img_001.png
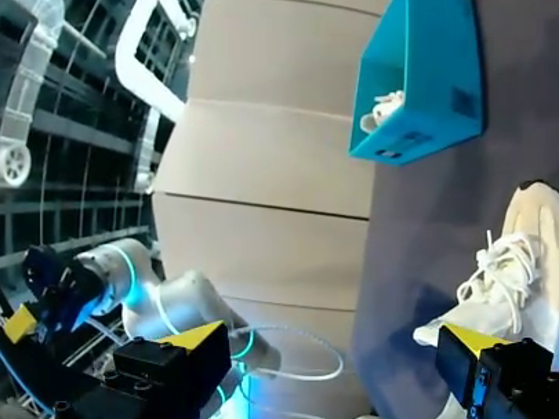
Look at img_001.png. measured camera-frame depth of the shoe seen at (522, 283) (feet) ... 0.6
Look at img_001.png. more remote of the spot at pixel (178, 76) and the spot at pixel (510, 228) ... spot at pixel (178, 76)
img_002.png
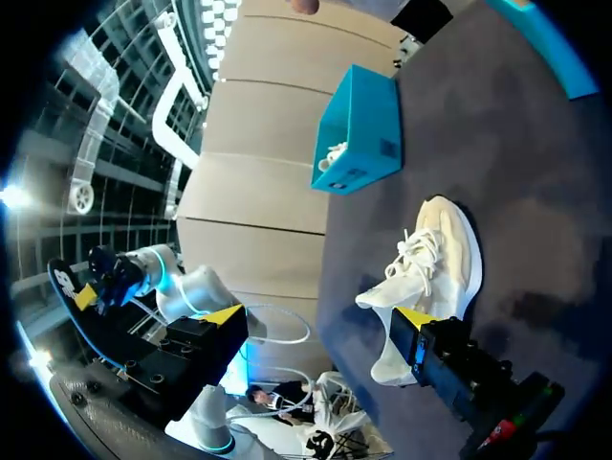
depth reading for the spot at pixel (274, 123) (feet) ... 5.6
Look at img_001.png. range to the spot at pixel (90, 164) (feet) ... 17.0
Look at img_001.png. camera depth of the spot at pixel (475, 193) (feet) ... 1.2
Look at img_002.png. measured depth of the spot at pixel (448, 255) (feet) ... 0.7
